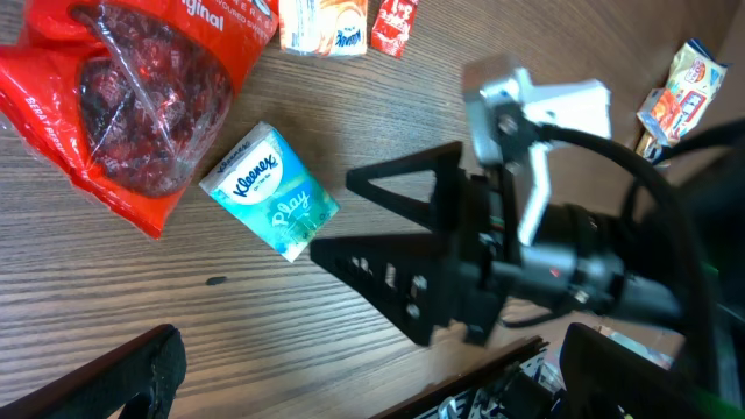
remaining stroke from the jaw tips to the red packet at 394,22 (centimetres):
21.9
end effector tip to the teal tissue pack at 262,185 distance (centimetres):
13.9
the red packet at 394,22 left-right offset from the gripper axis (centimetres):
right: 1.5
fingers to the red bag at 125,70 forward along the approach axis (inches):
2.9
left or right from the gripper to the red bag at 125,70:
left
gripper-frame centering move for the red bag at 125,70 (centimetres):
left: 9.0, up: 5.8
